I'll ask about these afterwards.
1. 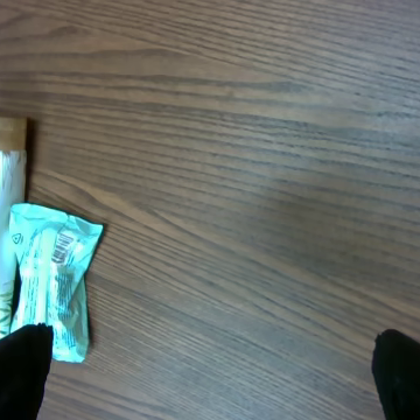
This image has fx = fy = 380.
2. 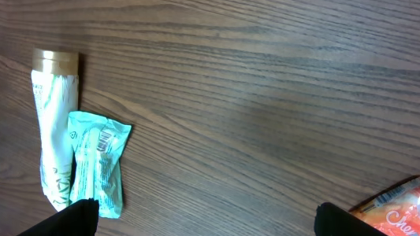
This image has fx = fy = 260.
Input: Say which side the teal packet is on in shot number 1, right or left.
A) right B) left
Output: B
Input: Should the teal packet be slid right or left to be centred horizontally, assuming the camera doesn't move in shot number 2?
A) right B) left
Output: A
